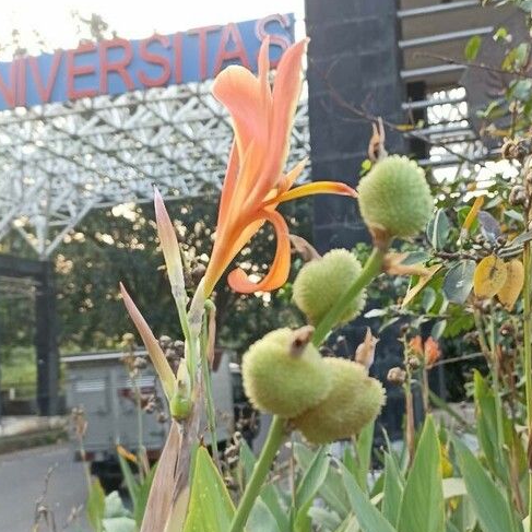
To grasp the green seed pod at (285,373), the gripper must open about 2.8 cm.
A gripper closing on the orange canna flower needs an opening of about 5.0 cm.
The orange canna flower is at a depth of 47.4 cm.
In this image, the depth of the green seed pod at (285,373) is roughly 40.6 cm.
